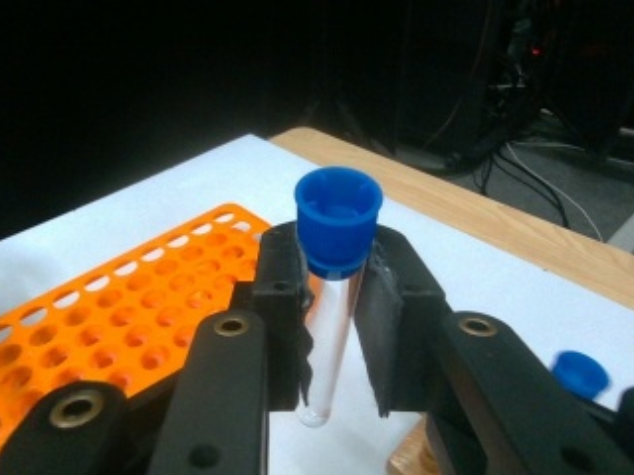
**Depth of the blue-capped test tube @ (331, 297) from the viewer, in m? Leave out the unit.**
0.082

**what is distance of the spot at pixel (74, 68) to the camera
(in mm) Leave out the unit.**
1029

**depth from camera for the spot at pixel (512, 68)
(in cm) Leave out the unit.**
174.0

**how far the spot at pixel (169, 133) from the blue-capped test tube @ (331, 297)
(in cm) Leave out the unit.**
136.2

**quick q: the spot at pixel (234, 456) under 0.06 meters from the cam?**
Yes

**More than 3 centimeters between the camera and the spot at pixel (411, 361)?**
Yes

